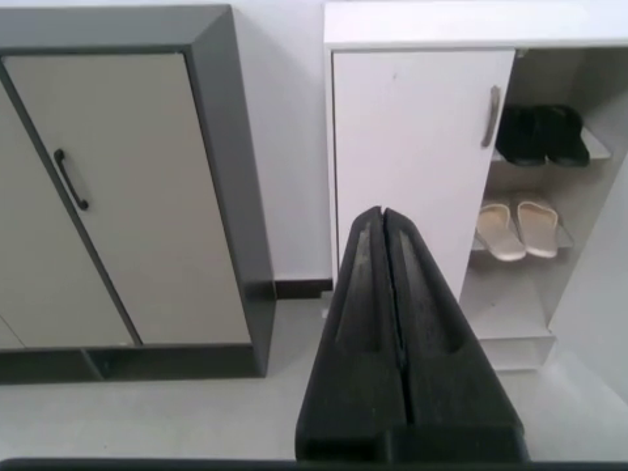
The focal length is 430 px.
[request] How much more distant from the viewpoint is the point at (487, 297) than the point at (535, 220)?
[reply] roughly 13.3 centimetres
[request] What is the depth value of the point at (42, 42)?
[reply] roughly 61.1 centimetres
[request] Is the point at (204, 236) nearer the camera than the point at (7, 385) is? Return a boolean.
[reply] true
[request] How far off is the point at (522, 398) from whoever took this picture?
[reply] roughly 96.5 centimetres
[request] Quick check: how far is the point at (522, 398) from the point at (204, 236)?
[reply] roughly 79.2 centimetres
[request] Estimate how far from the lens the point at (529, 365) is.
[reply] roughly 100.5 centimetres
